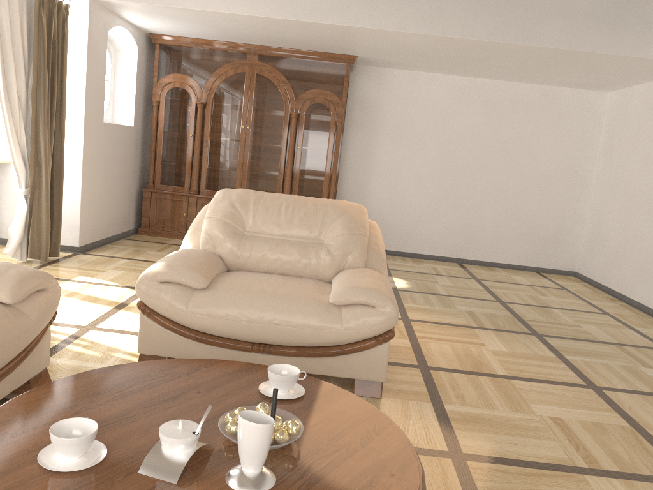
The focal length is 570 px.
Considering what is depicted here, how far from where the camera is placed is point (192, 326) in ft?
9.06

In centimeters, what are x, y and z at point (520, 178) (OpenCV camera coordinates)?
(242, -83, 707)

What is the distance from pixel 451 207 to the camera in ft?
23.5

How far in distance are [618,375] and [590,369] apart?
16 centimetres

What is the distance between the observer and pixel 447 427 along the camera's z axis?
102 inches

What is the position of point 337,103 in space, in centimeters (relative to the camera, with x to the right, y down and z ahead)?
(13, -161, 646)

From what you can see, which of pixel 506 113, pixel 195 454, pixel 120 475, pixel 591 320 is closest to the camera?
pixel 120 475

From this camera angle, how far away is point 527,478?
7.29ft

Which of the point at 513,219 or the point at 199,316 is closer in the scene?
the point at 199,316

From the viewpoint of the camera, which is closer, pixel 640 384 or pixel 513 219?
pixel 640 384

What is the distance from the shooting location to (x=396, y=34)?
507cm

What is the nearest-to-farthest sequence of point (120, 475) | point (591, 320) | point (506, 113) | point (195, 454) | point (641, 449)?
point (120, 475)
point (195, 454)
point (641, 449)
point (591, 320)
point (506, 113)

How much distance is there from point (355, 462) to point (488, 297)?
13.9ft

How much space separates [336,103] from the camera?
21.2 ft

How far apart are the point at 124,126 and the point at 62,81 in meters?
1.23

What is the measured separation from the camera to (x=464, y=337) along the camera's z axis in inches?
158

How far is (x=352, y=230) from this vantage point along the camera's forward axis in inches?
129

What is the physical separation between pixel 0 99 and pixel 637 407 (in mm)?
4711

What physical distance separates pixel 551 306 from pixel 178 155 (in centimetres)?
437

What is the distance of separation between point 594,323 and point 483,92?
3300 millimetres

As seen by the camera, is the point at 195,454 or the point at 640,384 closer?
the point at 195,454

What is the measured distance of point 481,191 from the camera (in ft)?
23.3

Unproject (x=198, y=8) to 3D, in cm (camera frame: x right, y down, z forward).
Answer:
(-113, -208, 498)
